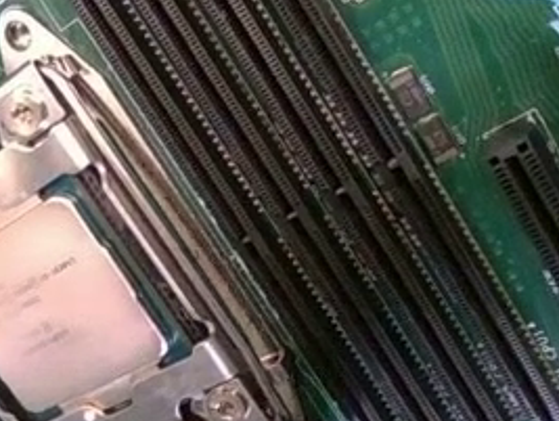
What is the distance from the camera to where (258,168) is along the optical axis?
0.479 ft

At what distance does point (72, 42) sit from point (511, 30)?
0.08m

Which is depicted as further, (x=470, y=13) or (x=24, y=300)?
(x=24, y=300)

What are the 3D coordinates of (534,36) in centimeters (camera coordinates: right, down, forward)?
(3.9, -2.7, 13.0)

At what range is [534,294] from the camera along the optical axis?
14.6 cm

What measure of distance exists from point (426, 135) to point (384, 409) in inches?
2.15

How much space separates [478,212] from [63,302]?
82mm

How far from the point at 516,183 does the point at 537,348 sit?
38mm

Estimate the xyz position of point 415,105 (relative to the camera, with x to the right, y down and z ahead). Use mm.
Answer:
(22, -17, 137)

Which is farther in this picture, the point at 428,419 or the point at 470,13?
the point at 428,419

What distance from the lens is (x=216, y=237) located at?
157 mm

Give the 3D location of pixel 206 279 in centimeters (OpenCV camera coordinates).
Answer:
(-1.4, 1.3, 15.9)

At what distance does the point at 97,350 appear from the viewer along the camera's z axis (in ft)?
0.55

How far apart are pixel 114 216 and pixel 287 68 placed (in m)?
0.05

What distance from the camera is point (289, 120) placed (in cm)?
13.9

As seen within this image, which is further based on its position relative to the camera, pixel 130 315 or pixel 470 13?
pixel 130 315

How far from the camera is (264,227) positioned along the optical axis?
15.1 cm

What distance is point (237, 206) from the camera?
14.8 centimetres

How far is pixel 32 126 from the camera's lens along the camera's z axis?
15.2cm

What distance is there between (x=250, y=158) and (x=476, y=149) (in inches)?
1.51

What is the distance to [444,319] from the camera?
0.15 m
